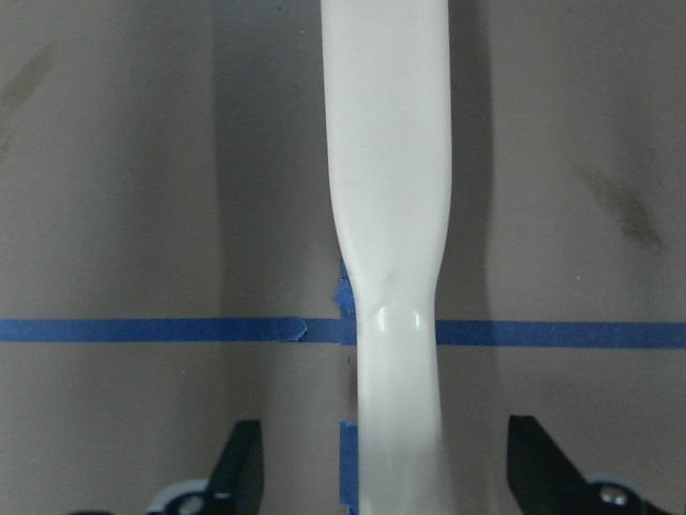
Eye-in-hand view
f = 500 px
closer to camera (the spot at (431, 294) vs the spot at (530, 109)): the spot at (431, 294)
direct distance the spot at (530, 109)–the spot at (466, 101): 25 millimetres
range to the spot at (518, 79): 198 millimetres
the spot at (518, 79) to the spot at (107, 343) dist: 203 millimetres
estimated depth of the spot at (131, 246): 214 millimetres
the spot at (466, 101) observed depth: 199 millimetres
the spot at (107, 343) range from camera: 215 millimetres
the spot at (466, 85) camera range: 200 millimetres
